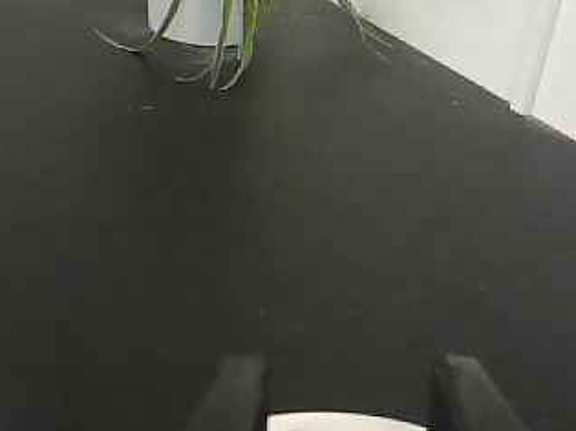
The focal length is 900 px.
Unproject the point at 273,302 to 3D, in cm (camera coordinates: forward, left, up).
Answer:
(69.2, 1.1, -6.7)

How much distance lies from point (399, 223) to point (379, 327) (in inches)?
6.99

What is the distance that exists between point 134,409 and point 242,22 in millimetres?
715

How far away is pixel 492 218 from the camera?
867 mm

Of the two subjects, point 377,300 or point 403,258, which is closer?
point 377,300

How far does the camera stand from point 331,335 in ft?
2.174

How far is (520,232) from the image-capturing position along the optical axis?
0.846 metres

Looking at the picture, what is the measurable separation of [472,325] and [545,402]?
3.73 inches

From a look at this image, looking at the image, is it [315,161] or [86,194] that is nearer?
[86,194]

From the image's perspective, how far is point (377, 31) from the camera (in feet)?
4.592

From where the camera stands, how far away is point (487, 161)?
99.4 centimetres

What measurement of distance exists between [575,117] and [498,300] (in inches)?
17.69

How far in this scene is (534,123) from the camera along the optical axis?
1.128 meters

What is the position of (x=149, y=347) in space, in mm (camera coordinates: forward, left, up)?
(625, 96, -92)

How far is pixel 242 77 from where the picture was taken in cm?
112.4

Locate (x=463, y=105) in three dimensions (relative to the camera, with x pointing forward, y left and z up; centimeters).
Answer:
(115.1, -22.8, 14.4)

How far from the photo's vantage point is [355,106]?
109.0cm

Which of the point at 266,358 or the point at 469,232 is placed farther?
the point at 469,232

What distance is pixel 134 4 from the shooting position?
4.415 feet

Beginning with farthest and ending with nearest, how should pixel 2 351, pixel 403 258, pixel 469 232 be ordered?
1. pixel 469 232
2. pixel 403 258
3. pixel 2 351

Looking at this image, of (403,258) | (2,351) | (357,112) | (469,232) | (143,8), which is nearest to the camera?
(2,351)

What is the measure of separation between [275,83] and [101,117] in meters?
0.254

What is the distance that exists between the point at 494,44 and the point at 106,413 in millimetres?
825
